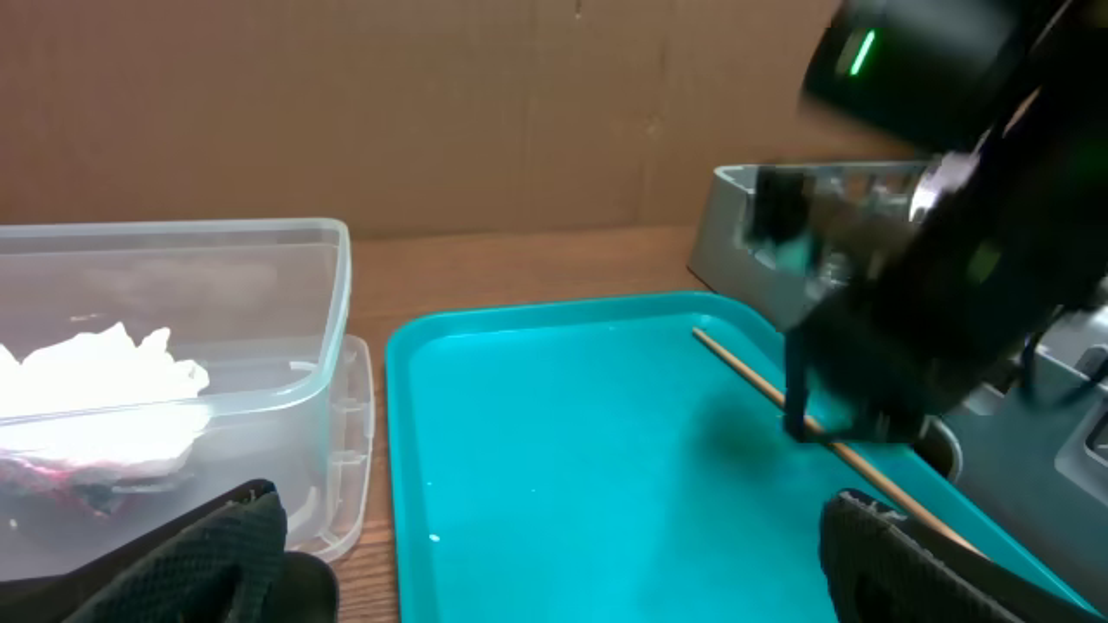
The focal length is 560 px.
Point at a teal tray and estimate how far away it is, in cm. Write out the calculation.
Pixel: (610, 492)
Edges: (391, 463), (833, 455)
Apparent span = √((833 - 391)² + (463 - 455)²) = 442 px
Actual span ≈ 26.8 cm
Distance from the camera = focal length · actual span / apparent span = 560 · 26.8 / 442 = 34.0 cm
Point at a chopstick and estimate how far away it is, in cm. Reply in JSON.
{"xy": [771, 391], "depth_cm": 39.9}
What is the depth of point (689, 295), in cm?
49.1
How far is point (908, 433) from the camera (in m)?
0.24
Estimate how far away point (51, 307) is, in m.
0.33
